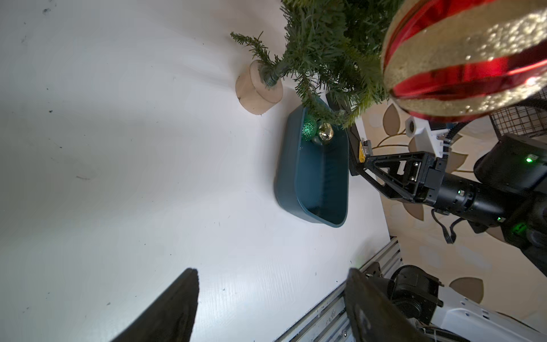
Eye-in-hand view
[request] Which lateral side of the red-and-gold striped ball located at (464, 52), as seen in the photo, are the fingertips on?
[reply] Left.
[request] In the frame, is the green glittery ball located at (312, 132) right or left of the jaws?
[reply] Right.
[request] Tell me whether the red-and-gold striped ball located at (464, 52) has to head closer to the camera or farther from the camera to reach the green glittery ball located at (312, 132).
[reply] Farther.
